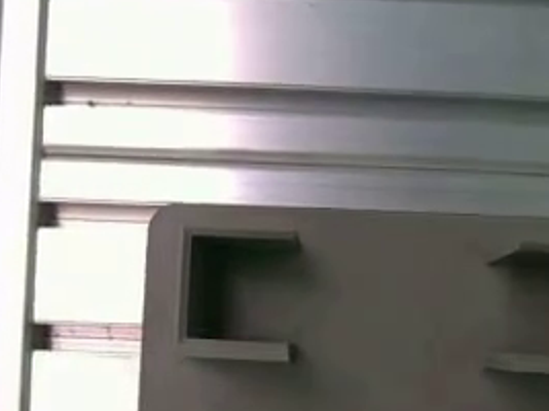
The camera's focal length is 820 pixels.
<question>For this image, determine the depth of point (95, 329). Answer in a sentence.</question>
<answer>From the lens, point (95, 329) is about 26.8 centimeters away.</answer>
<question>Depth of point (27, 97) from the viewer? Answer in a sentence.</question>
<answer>The distance from the camera to point (27, 97) is 27.7 centimeters.</answer>
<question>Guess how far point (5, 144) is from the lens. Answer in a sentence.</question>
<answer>The camera is separated from point (5, 144) by 27.6 centimeters.</answer>
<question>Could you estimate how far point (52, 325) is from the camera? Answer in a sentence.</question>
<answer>Point (52, 325) has a depth from the camera of 26.9 centimeters.</answer>
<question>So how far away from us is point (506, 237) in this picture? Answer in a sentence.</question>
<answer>The photo places point (506, 237) at a depth of 25.9 centimeters.</answer>
